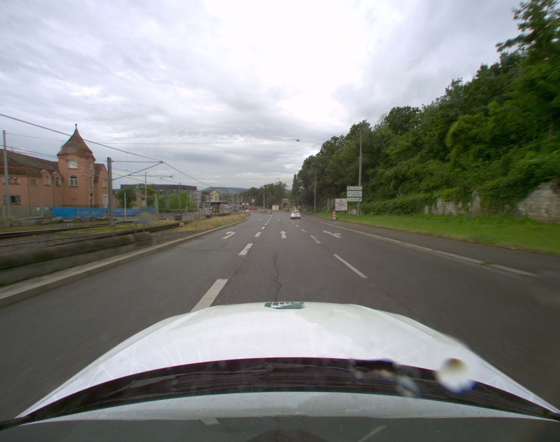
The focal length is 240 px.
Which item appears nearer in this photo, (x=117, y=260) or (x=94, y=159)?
(x=117, y=260)

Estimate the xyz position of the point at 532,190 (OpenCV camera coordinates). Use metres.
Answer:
(12.60, -1.50, 12.00)

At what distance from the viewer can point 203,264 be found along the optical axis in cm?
717

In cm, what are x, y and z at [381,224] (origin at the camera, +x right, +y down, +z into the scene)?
(817, 25, 1959)

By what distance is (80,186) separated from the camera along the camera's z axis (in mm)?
52903

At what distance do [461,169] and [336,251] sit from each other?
1853 centimetres

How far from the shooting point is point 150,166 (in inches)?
881

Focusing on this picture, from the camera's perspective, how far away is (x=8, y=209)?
4041 cm

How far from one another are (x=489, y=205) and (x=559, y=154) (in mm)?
4020

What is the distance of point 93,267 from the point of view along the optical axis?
20.3 feet

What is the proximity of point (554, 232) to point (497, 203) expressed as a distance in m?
5.28

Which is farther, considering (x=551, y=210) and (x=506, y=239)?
(x=551, y=210)

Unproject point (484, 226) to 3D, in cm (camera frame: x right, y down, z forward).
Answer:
(1007, 23, 1193)

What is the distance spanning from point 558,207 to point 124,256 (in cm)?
1784

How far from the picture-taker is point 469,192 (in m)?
15.9

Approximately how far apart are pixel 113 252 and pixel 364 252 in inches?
329

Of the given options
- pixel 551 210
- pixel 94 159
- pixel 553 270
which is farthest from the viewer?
pixel 94 159

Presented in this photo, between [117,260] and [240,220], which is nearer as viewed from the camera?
[117,260]

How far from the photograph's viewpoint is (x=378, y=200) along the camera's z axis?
1279 inches

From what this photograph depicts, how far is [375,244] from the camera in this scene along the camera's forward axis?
35.5 feet

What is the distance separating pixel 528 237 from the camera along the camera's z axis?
8.92 metres

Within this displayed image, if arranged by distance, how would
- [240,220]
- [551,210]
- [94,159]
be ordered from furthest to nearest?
[94,159] → [240,220] → [551,210]

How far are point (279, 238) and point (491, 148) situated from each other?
1666 centimetres
